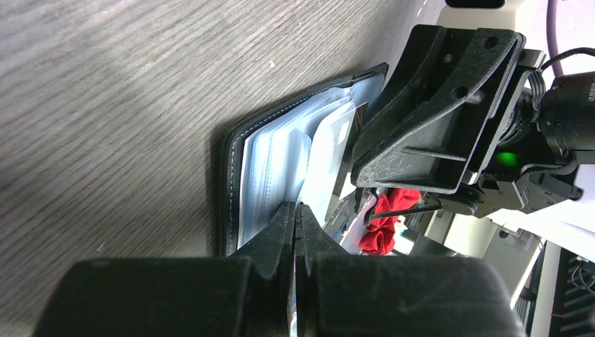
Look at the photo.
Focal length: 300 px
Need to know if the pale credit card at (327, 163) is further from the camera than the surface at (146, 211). Yes.
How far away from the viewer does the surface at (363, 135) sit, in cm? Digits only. 18.6
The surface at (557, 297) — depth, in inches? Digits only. 134.8
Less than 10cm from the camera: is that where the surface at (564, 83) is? No.
